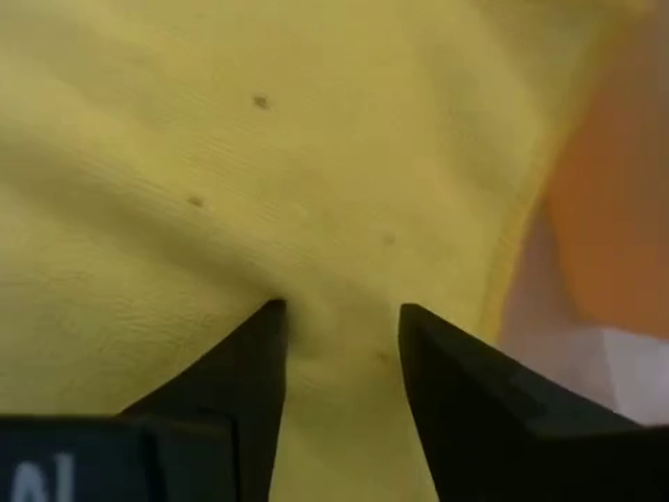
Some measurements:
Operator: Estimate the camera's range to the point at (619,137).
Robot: Somewhere near 164 millimetres.
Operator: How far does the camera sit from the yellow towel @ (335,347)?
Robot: About 117 millimetres.
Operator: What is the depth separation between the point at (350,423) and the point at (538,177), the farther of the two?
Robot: Looks like 37 millimetres.
